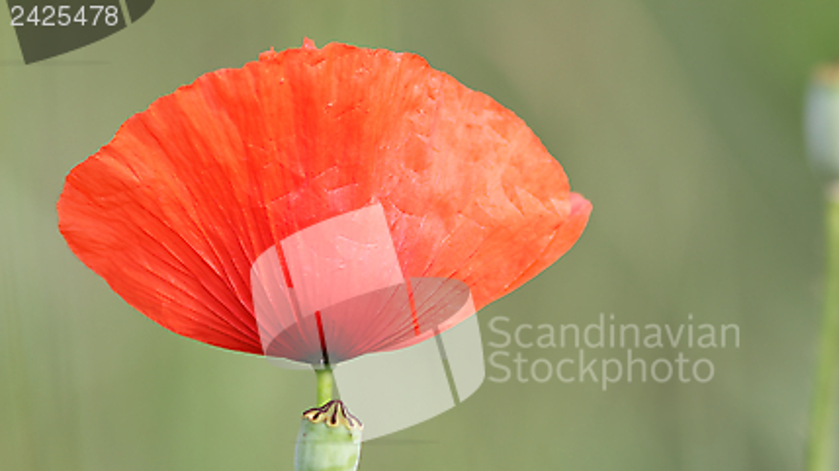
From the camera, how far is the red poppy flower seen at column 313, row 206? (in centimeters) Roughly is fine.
Approx. 15 centimeters.
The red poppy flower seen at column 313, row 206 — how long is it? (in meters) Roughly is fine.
Approx. 0.06 meters.
